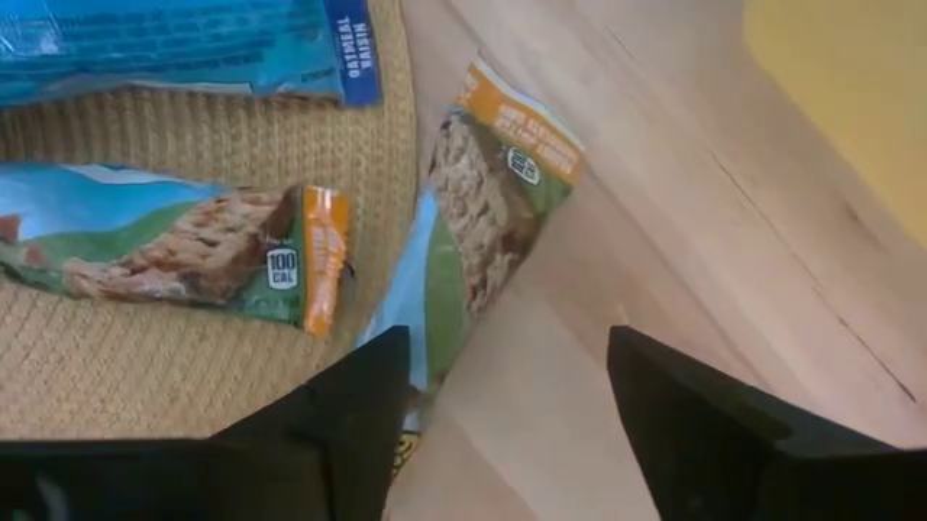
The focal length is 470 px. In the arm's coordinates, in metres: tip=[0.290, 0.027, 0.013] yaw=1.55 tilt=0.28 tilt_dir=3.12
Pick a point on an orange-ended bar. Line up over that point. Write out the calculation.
Orange-ended bar: pixel (485, 203)
Going straight down, the gripper lands at: (503, 322)
Offset right in the image ≈ -0.007 m
Offset up in the image ≈ 0.032 m
Image right, in the arm's axes = (cos(yaw), sin(yaw)) = (cos(1.55), sin(1.55)) = (0.021, 1.000)
Image up, in the arm's axes = (-sin(yaw), cos(yaw)) = (-1.000, 0.021)
Move = offset right × image right + offset up × image up = -0.007 × (0.021, 1.000) + 0.032 × (-1.000, 0.021) = (-0.032, -0.006) m
Target = tip + move = (0.290, 0.027) + (-0.032, -0.006) = (0.258, 0.021) m
Length of the move = √((-0.032)² + (-0.006)²) = 0.033 m
Lined up before the move (within 0.02 m)? 0.033 ≥ 0.02, so no
